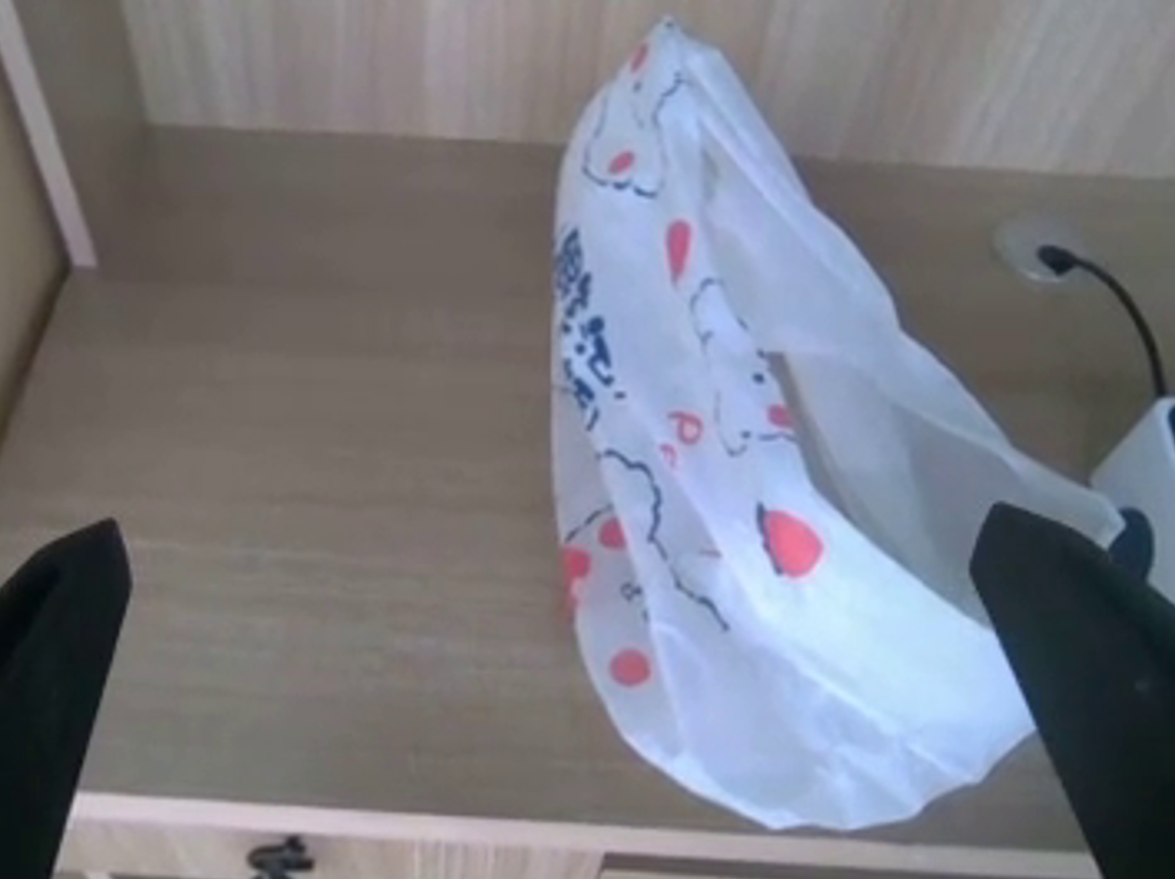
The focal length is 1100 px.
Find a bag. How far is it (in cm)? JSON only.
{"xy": [788, 466], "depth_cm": 39.6}
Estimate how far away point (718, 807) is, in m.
0.455
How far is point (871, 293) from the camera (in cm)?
54.8
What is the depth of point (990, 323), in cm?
63.7
